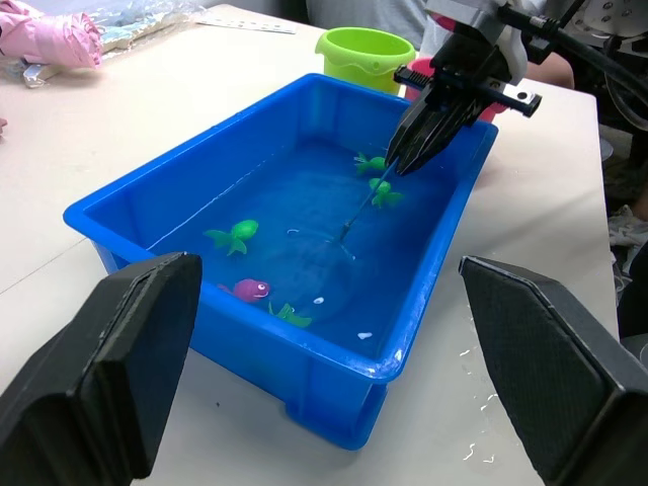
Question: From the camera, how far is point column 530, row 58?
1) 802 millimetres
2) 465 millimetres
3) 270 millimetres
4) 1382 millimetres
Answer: 3)

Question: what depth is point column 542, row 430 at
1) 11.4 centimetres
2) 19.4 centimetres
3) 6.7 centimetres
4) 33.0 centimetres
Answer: 3)

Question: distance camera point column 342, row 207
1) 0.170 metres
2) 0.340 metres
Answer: 2)

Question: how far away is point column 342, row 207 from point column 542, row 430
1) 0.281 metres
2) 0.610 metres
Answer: 1)

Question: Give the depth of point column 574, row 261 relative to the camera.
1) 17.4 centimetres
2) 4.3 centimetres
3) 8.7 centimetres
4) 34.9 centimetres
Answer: 4)

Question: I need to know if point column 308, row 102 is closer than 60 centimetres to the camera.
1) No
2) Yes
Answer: 2)

